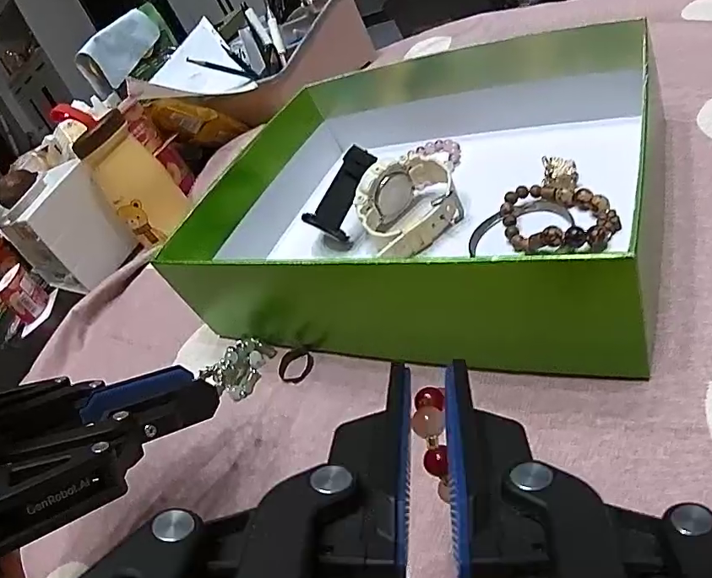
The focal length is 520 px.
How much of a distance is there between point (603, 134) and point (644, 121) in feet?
0.44

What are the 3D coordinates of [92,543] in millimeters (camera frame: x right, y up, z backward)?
(-174, -164, -274)

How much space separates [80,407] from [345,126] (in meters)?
0.31

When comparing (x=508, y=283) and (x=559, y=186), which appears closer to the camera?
(x=508, y=283)

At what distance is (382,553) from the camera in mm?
70

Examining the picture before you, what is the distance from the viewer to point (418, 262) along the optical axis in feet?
0.62

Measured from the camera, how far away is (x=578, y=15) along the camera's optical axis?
17.65 inches

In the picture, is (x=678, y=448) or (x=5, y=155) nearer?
(x=678, y=448)

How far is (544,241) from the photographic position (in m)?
0.25

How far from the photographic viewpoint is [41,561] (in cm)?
28.1

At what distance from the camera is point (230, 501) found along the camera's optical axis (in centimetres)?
25.2

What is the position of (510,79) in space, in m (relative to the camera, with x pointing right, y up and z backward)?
(0.104, 0.144, -0.325)

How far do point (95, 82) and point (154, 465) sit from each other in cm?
55.6

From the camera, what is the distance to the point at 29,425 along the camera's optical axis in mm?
203

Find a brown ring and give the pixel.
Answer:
(295, 368)

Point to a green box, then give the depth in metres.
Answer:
(404, 305), 0.217 metres

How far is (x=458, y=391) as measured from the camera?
108 mm

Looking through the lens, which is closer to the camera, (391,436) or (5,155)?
(391,436)
